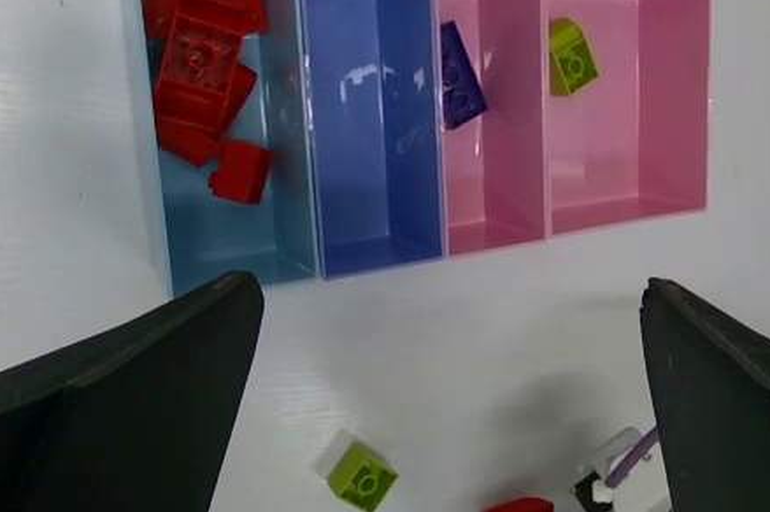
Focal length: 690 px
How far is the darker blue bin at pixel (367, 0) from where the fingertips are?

31.6 cm.

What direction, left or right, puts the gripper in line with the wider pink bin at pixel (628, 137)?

Right.

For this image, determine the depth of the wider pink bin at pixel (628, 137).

55.2 cm.

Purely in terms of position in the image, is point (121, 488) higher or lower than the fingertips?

Lower.

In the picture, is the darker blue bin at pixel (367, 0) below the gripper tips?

No.

